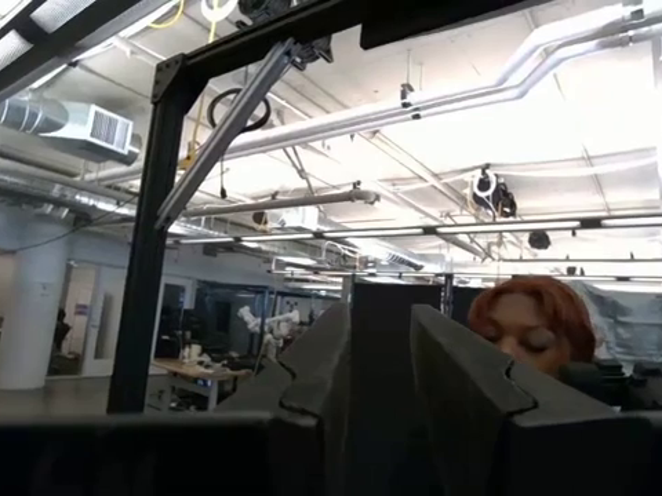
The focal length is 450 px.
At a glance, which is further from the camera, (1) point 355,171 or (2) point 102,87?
(1) point 355,171

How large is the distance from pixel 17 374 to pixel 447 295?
4824 mm

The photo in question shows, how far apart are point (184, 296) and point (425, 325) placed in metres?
6.119

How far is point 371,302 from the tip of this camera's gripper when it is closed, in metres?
2.274

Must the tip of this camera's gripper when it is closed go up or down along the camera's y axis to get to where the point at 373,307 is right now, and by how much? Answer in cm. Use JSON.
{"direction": "down", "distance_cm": 29.7}

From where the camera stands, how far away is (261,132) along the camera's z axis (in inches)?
144.52

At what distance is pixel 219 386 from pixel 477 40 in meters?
4.901

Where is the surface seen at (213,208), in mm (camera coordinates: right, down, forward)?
(-1380, -459, 5271)

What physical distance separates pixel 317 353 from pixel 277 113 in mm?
3894

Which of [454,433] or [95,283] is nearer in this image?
[454,433]

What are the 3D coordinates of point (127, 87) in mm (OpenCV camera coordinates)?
(-1641, -1296, 3631)

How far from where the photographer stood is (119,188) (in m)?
5.128

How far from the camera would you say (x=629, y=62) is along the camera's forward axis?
267.8 cm

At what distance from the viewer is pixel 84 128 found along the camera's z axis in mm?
3729

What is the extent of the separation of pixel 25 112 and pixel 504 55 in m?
3.524

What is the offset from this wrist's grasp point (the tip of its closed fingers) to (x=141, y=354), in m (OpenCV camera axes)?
(-0.266, 0.123, 0.490)

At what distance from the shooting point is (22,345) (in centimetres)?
481.1

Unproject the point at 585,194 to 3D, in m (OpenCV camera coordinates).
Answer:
(2.690, -0.560, 4.638)

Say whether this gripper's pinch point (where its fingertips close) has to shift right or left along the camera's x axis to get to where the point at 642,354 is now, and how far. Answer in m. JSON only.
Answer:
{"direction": "right", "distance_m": 1.160}

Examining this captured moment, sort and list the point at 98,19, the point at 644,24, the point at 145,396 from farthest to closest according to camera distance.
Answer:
1. the point at 644,24
2. the point at 98,19
3. the point at 145,396

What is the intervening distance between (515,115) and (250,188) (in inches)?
114.99

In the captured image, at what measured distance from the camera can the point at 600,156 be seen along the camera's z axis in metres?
3.852

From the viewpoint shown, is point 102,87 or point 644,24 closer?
point 644,24

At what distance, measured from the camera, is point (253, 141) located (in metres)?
3.704

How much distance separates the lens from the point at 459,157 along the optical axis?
427.2cm

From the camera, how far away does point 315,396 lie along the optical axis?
0.208ft

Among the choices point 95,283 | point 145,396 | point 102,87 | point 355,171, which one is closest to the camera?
point 145,396
